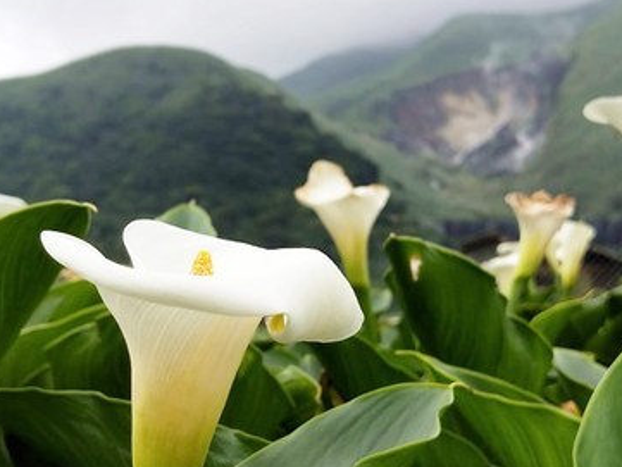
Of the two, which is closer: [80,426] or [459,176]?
[80,426]

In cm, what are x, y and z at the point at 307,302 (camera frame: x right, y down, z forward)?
(0, 3, 39)

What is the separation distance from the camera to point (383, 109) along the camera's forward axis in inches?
2042

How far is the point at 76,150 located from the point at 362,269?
3207 centimetres

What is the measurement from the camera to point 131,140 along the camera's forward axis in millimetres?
33529

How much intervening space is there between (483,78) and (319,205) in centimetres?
5477

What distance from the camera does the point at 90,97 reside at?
3610cm

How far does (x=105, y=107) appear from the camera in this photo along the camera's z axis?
35.7 m

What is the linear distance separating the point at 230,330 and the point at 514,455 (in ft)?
1.10

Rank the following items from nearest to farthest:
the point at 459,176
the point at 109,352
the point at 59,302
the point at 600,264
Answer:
the point at 109,352
the point at 59,302
the point at 600,264
the point at 459,176

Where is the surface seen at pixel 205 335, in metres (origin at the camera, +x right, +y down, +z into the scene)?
(-0.04, 0.04, 0.40)

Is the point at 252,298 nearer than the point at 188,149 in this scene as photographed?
Yes

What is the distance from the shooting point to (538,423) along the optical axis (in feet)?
2.13

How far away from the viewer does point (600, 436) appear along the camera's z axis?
608mm

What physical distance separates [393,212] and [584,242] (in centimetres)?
2569

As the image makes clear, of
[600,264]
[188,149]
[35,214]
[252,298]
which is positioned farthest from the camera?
[188,149]

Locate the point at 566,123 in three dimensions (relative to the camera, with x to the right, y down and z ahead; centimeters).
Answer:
(1082, -466, 4394)

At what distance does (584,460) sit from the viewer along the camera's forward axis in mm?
584

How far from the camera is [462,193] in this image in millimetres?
40423

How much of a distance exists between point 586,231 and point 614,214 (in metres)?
32.0

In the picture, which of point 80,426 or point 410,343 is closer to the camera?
point 80,426

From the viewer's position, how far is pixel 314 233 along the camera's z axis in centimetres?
2482

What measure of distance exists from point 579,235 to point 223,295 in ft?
5.75
